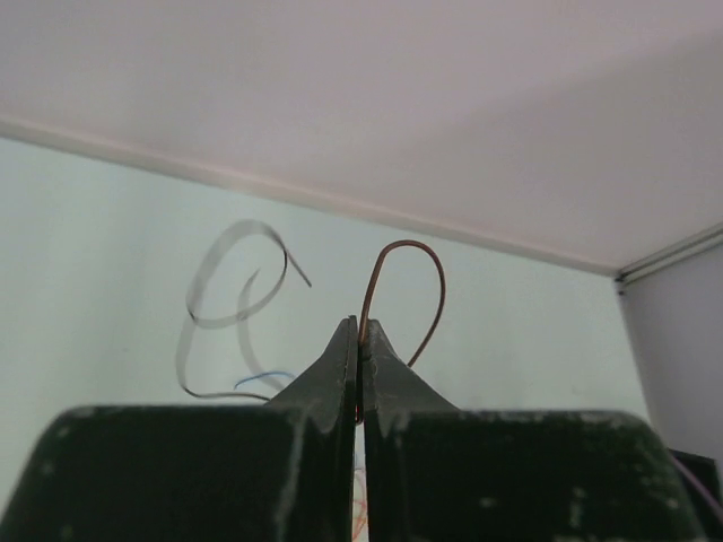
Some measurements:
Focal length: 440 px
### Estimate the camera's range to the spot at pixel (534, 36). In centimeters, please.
44.0 cm.

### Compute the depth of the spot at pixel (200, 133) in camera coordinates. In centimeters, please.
57.0 cm.

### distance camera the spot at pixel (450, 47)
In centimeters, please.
45.3 cm.

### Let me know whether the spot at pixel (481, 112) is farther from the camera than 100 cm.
Nope.

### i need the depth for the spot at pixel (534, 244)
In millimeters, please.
831 mm.

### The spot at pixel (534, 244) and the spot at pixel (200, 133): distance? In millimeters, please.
607 mm.

